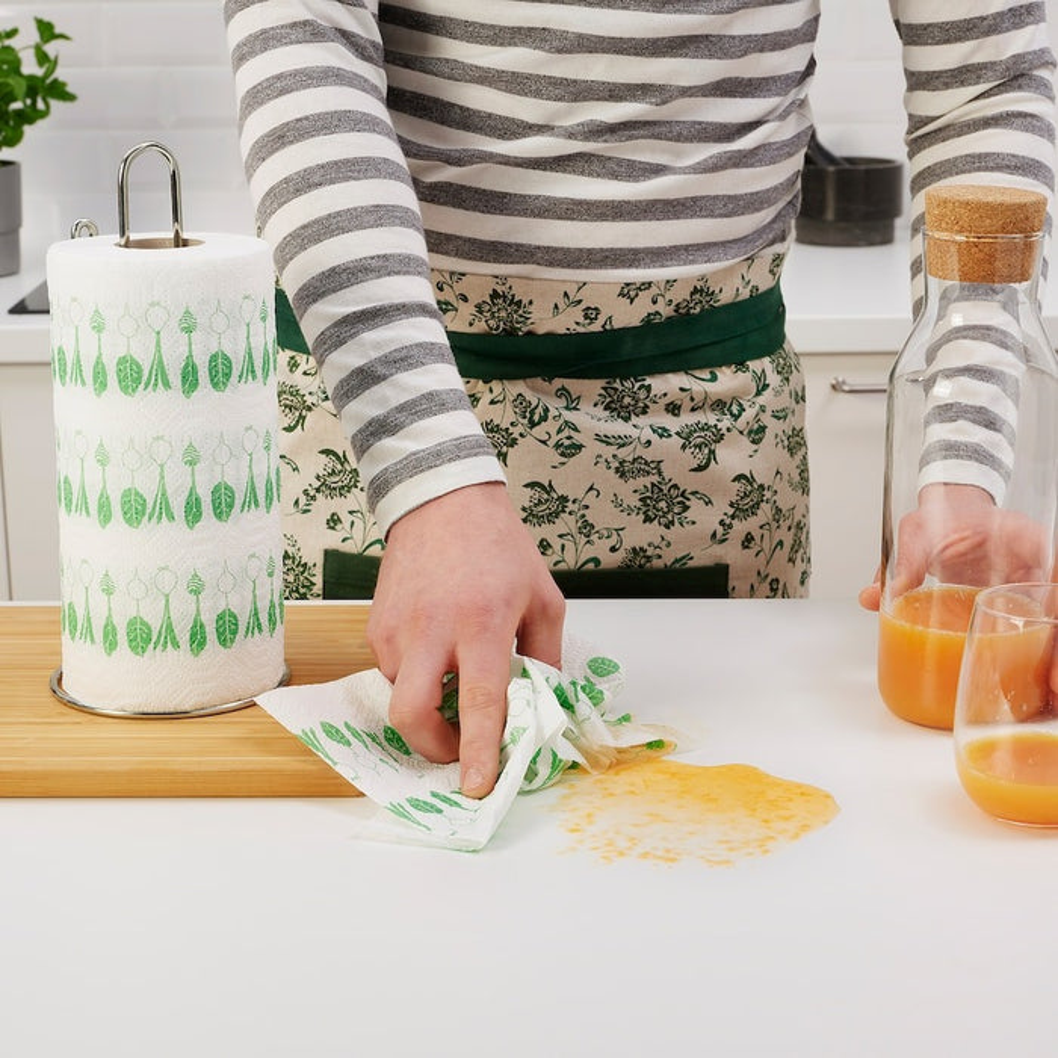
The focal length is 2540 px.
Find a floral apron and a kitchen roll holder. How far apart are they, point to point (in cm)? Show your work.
Floral apron: pixel (594, 436), depth ≈ 161.2 cm
Kitchen roll holder: pixel (148, 241), depth ≈ 128.3 cm
Offset in the image plane ≈ 25.0 cm
Depth offset = 161.2 - 128.3 = 32.9 cm
Distance = √(offset in the image plane² + depth offset²) = √(25.0² + 32.9²) = 41.3 cm
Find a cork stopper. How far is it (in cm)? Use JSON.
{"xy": [983, 233], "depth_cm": 126.9}
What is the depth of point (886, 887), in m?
1.156
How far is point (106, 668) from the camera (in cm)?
128.7
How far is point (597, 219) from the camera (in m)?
1.559
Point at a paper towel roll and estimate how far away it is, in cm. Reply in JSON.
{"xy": [165, 470], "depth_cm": 125.3}
